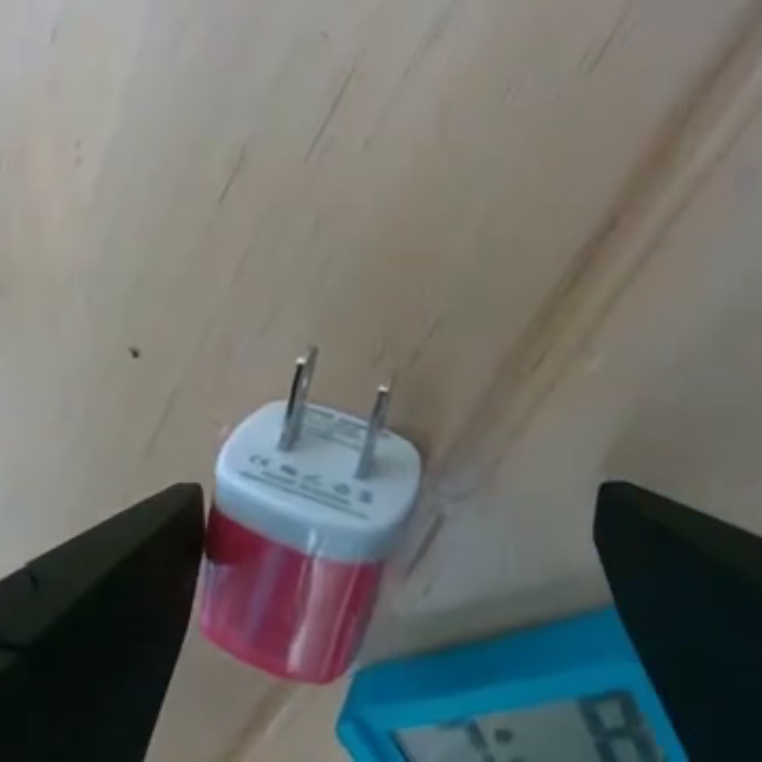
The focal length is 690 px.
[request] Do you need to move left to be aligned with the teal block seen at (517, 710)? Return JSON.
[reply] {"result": false}
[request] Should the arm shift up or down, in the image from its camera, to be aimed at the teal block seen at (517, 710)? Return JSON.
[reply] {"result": "down"}
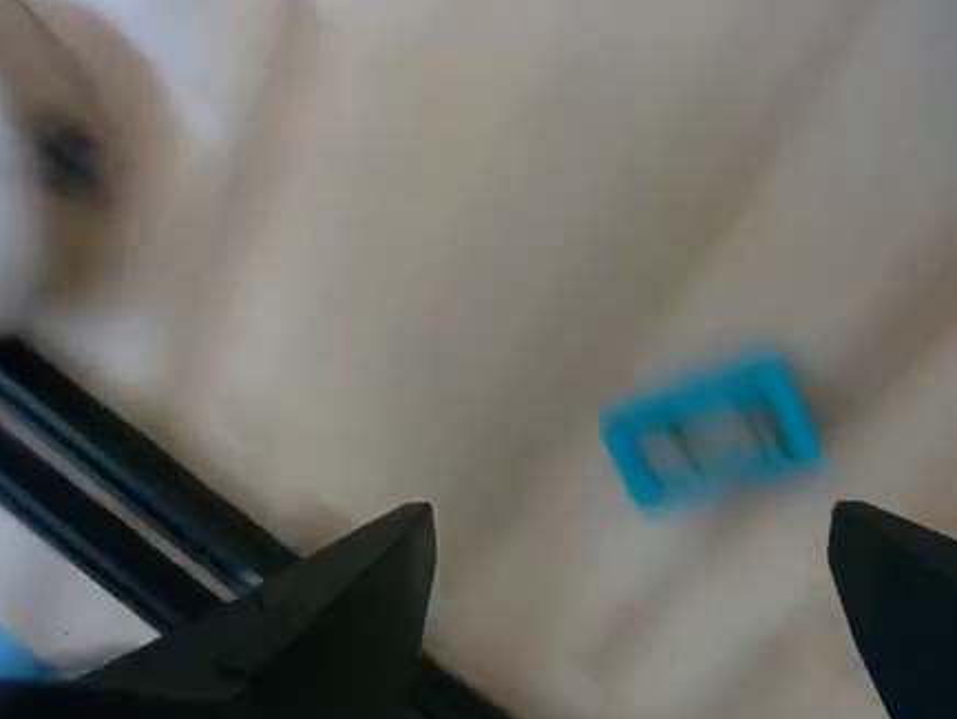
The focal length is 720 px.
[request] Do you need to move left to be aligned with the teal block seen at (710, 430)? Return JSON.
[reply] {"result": false}
